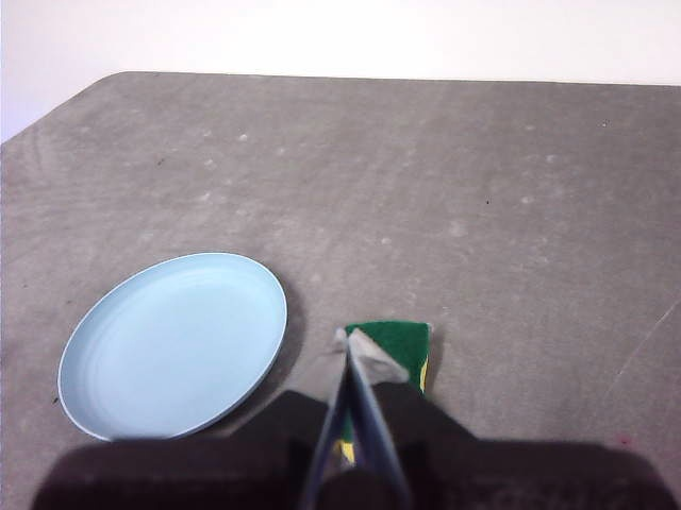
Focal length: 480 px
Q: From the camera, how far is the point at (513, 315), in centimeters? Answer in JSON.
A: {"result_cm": 41.2}
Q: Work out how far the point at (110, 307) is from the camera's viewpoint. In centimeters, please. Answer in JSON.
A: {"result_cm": 46.3}
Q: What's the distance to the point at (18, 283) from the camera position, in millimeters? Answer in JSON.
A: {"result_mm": 540}
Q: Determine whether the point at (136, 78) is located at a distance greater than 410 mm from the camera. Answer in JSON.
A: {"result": true}
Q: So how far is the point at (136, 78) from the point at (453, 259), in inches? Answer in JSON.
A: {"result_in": 30.4}
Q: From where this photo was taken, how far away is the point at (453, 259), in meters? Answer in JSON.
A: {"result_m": 0.468}
